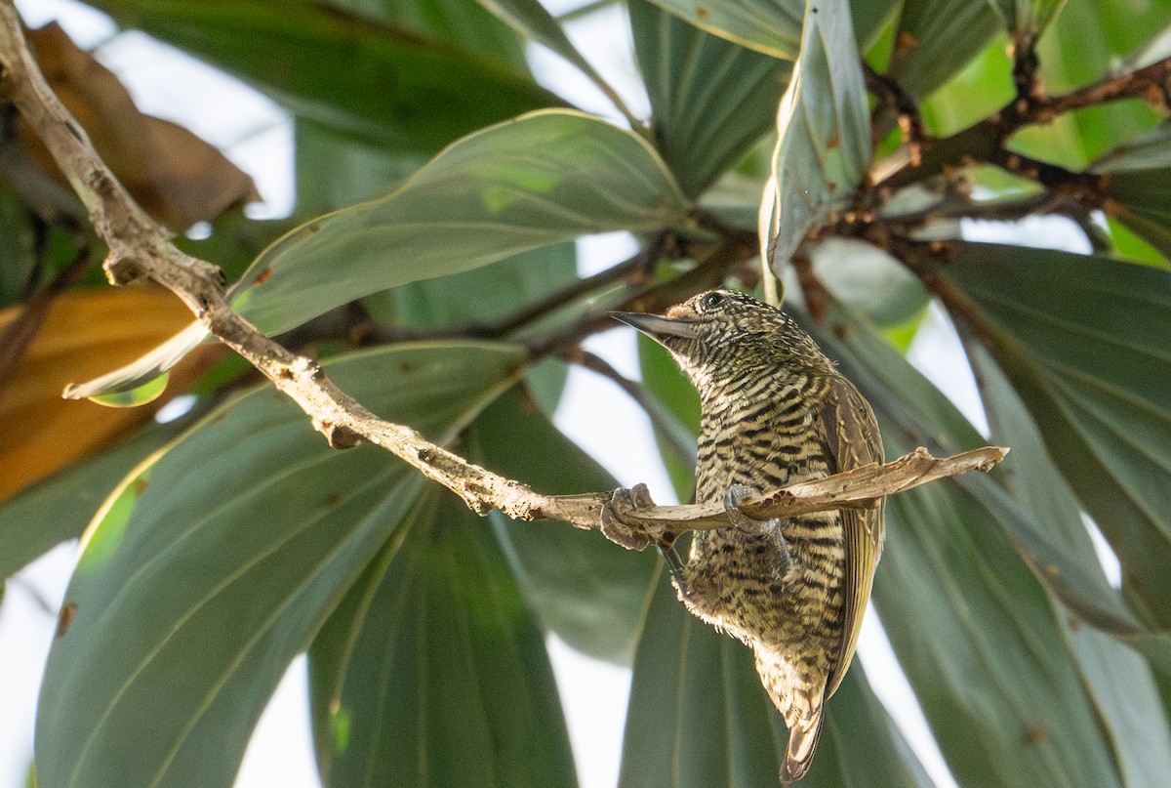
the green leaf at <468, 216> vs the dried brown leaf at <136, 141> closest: the green leaf
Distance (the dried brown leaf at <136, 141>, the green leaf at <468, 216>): 4.4 inches
